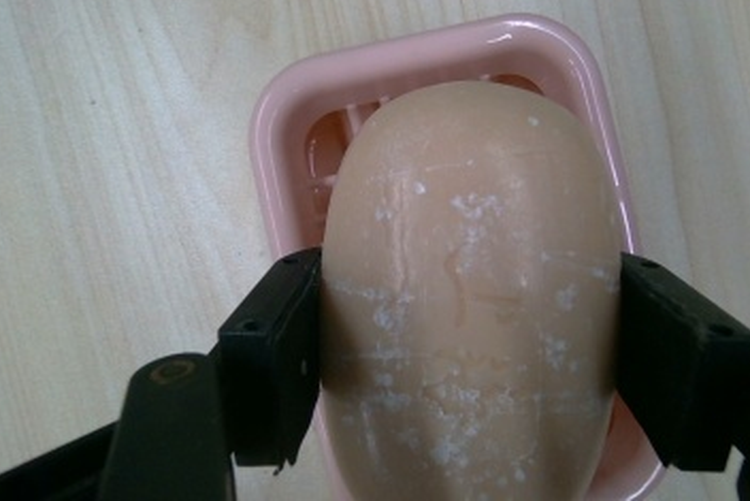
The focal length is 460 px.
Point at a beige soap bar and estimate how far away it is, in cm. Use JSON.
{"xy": [471, 241], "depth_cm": 7.2}
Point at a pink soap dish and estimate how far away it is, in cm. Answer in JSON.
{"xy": [516, 50], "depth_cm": 10.3}
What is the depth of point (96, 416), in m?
0.137
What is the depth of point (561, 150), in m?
0.077
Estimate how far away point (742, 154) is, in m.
0.139
